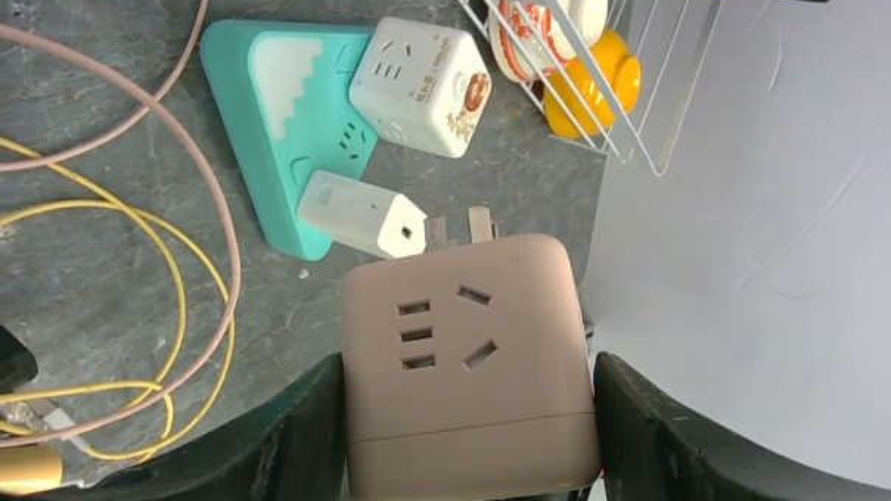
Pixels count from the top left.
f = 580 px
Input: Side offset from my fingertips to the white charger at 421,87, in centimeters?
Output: Left 3 centimeters.
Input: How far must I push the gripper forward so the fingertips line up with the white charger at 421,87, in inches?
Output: About 8 inches.
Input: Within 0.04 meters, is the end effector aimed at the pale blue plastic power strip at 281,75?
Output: No.
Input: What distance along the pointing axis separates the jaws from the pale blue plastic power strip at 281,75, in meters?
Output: About 0.18 meters.
